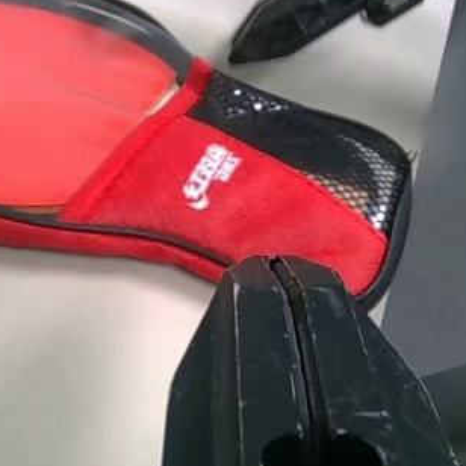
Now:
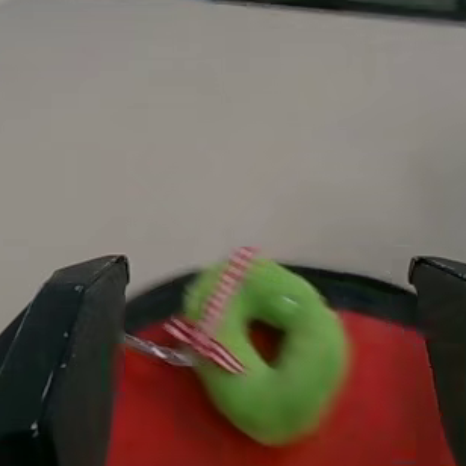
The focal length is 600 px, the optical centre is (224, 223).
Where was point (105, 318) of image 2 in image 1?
on the gripper
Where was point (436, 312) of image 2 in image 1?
on the gripper
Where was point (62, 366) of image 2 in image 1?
on the gripper
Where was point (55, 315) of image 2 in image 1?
on the gripper
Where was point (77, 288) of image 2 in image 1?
on the gripper
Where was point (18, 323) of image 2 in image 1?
on the gripper
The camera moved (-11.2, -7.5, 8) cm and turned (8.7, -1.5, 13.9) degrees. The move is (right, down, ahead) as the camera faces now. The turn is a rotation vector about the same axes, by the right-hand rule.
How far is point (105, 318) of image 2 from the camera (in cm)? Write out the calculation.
Match in image 1: it moves with the camera, so can't triangulate
Estimated depth ≈ 8.5 cm
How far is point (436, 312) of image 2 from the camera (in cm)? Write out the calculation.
Match in image 1: it moves with the camera, so can't triangulate
Estimated depth ≈ 9.4 cm
